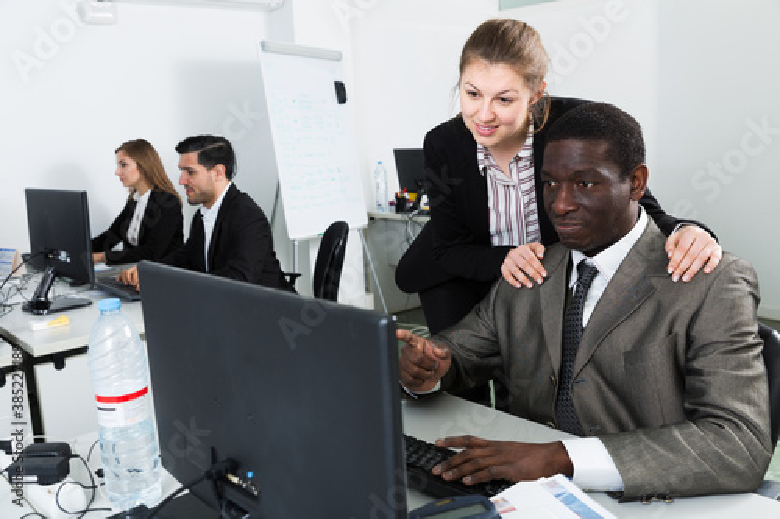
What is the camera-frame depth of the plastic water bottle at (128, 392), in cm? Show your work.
Edges: (108, 297), (136, 506)
Real size parallel to the image plane ≈ 36.2 cm
Size in the image = √((136 − 108)² + (506 − 297)²) = 211 px
Focal length ≈ 640 px
Distance from the camera = focal length × real size / size in the image = 640 × 36.2 / 211 = 109.8 cm
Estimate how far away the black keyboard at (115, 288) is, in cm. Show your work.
Edges: (96, 278), (139, 300)
Real size parallel to the image plane ≈ 19.8 cm
Size in the image = √((139 − 96)² + (300 − 278)²) = 48 px
Distance from the camera = focal length × real size / size in the image = 640 × 19.8 / 48 = 264.0 cm
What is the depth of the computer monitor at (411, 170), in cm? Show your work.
Edges: (407, 148), (412, 192)
Real size parallel to the image plane ≈ 30.8 cm
Size in the image = √((412 − 407)² + (192 − 148)²) = 44 px
Distance from the camera = focal length × real size / size in the image = 640 × 30.8 / 44 = 448.0 cm
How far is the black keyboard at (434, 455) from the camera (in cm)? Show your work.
Edges: (404, 444), (514, 483)
Real size parallel to the image plane ≈ 18.4 cm
Size in the image = √((514 − 404)² + (483 − 444)²) = 117 px
Distance from the camera = focal length × real size / size in the image = 640 × 18.4 / 117 = 100.6 cm
